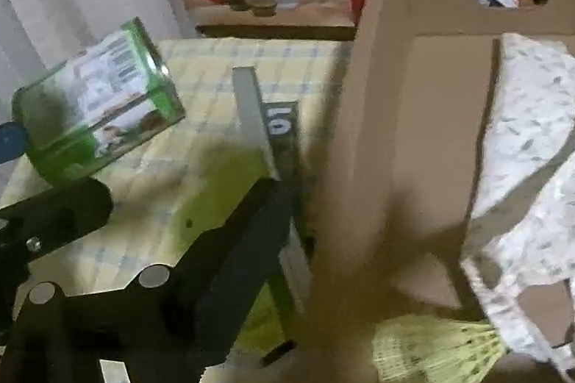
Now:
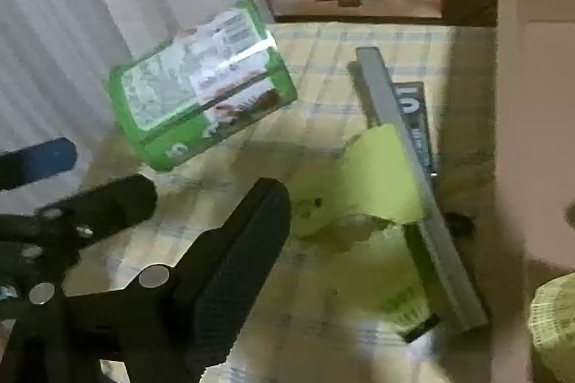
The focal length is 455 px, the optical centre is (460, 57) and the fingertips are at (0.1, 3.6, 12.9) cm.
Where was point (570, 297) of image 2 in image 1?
[417, 335]
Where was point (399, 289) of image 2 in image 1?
[256, 313]
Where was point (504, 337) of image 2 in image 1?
[341, 368]
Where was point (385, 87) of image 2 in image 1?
[256, 108]
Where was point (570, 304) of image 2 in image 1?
[418, 342]
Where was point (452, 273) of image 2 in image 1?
[306, 298]
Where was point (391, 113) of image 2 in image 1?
[258, 136]
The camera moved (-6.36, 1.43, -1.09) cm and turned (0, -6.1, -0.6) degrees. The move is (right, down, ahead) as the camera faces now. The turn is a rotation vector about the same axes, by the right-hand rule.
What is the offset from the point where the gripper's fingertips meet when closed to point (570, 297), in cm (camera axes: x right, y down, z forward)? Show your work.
Match in image 1: (417, 335)
Lens distortion: too large to triangulate
Estimated depth ≈ 19.9 cm
Right of the camera ≈ 5.5 cm
Down from the camera ≈ 11.9 cm
Offset = (right, down, depth) - fingertips = (5.5, 11.9, 19.9) - (0.1, 3.6, 12.9) = (5.4, 8.3, 7.0) cm
Between the fingers? no
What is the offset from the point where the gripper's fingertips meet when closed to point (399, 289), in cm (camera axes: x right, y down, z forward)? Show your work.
Match in image 1: (256, 313)
Lens distortion: too large to triangulate
Estimated depth ≈ 22.8 cm
Right of the camera ≈ -3.4 cm
Down from the camera ≈ 12.9 cm
Offset = (right, down, depth) - fingertips = (-3.4, 12.9, 22.8) - (0.1, 3.6, 12.9) = (-3.5, 9.3, 9.9) cm
Between the fingers? no
